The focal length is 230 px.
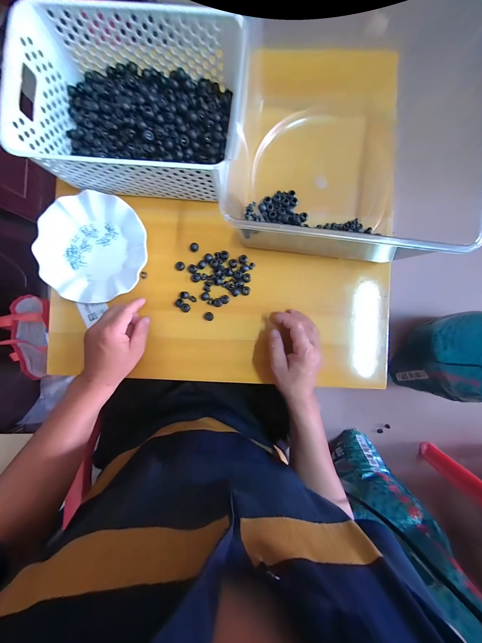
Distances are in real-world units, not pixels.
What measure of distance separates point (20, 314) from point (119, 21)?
735mm

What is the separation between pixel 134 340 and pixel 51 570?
243 millimetres

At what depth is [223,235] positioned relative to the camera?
40.1 cm

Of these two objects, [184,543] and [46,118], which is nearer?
[184,543]

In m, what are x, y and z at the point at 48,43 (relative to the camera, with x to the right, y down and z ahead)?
(-0.277, -0.400, 0.327)

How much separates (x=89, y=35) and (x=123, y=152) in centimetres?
14.6

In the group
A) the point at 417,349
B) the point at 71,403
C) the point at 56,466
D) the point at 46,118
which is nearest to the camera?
the point at 56,466

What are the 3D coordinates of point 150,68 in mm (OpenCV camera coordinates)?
(-142, -398, 357)

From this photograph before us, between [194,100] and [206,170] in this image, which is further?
[194,100]

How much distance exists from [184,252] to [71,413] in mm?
294

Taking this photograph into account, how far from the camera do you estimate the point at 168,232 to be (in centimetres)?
39.7

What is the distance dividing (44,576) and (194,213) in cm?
44.5

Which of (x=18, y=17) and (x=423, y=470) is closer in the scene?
(x=18, y=17)

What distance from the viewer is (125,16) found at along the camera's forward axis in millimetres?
303

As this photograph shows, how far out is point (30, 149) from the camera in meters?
0.321

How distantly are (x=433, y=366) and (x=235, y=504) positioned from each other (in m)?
0.783

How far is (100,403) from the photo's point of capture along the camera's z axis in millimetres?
336

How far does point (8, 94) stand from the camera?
29.6 centimetres

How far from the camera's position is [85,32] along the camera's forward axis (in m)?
0.321

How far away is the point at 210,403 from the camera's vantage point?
1.416 ft

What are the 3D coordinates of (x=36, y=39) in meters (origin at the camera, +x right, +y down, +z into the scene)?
(-0.285, -0.392, 0.316)

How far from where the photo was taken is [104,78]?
35.7cm

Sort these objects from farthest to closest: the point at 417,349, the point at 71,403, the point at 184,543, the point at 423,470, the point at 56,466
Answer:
the point at 423,470
the point at 417,349
the point at 71,403
the point at 56,466
the point at 184,543
